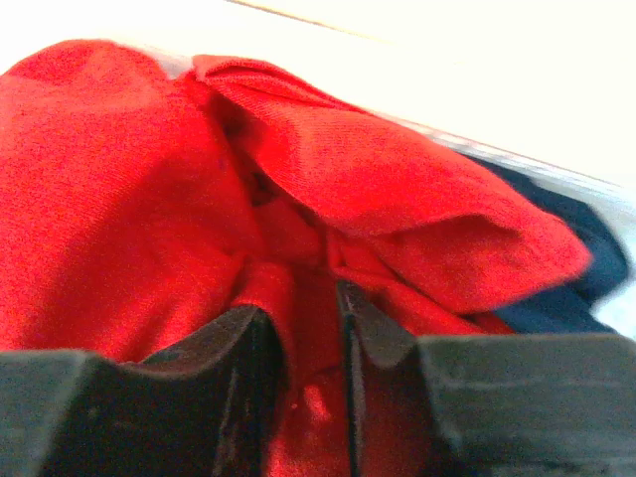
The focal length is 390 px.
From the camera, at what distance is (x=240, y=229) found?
0.131 metres

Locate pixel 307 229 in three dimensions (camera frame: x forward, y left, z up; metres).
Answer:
(0.142, 0.006, 0.002)

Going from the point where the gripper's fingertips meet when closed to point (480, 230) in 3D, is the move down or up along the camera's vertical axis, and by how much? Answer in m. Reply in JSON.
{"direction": "up", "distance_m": 0.019}

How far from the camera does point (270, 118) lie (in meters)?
0.119

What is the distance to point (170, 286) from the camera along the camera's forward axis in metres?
0.116

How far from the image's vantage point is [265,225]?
0.141 meters

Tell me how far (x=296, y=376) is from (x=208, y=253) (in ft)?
0.159

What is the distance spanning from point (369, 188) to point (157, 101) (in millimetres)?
67

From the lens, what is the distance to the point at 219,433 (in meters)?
0.064

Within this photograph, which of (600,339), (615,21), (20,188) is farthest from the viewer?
(615,21)

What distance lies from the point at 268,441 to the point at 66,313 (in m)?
0.065

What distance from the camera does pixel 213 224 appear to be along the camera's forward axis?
12.7 cm

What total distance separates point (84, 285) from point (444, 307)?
10.8 centimetres

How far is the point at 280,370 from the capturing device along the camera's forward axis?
0.123 metres

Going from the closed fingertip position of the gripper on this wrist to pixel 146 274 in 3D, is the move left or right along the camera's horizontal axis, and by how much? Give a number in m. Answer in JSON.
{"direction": "left", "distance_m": 0.050}

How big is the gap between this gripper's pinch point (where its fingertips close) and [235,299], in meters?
0.039

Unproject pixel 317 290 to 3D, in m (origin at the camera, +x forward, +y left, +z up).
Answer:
(0.140, 0.003, -0.020)

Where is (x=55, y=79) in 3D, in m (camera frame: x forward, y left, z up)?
(0.123, 0.086, 0.049)

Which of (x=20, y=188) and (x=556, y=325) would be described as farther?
(x=556, y=325)

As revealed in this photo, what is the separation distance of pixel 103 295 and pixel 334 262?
0.236 feet

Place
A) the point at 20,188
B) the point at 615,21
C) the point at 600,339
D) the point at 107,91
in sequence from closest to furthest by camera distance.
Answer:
the point at 600,339
the point at 20,188
the point at 107,91
the point at 615,21

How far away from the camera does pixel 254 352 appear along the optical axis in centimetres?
9.0

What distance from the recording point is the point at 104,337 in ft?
0.357

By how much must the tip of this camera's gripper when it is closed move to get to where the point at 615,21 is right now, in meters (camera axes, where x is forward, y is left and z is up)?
(0.001, -0.115, 0.100)

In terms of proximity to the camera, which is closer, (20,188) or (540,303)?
(20,188)

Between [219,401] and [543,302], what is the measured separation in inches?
4.44
